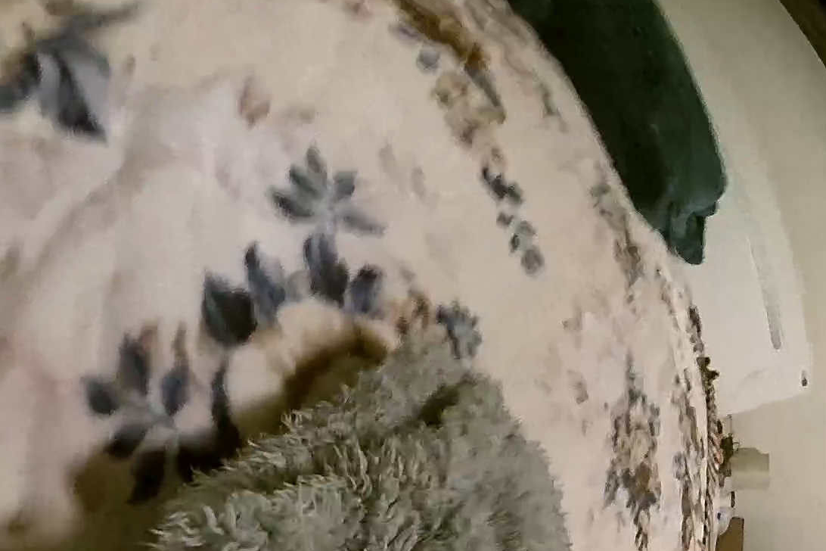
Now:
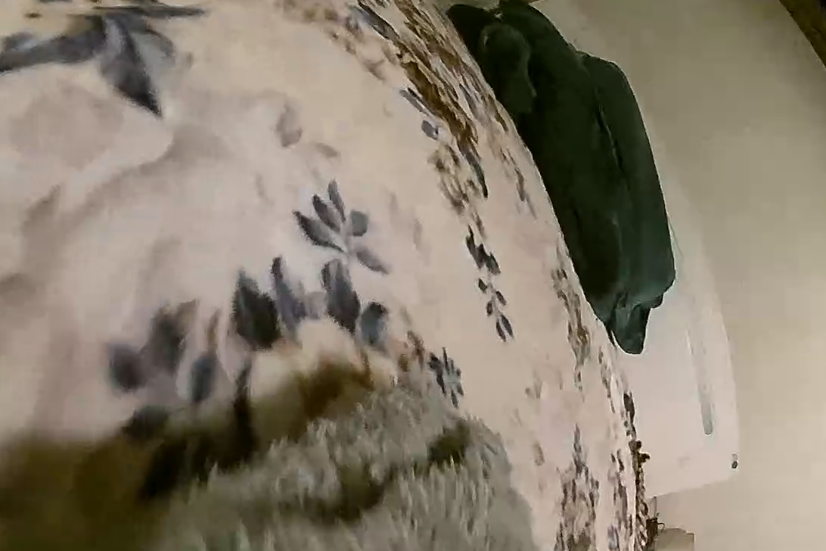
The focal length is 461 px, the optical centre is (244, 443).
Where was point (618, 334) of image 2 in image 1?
[677, 245]
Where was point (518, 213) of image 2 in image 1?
[545, 130]
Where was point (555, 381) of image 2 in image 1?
[600, 308]
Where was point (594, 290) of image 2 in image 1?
[646, 200]
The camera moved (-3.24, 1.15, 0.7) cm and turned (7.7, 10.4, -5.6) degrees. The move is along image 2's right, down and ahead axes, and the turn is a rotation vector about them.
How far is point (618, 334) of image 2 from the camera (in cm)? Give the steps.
Match in image 1: (677, 245)
Lens distortion: too large to triangulate
Depth ≈ 97.0 cm
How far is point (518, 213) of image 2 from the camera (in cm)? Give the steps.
Match in image 1: (545, 130)
Lens distortion: too large to triangulate
Depth ≈ 40.1 cm
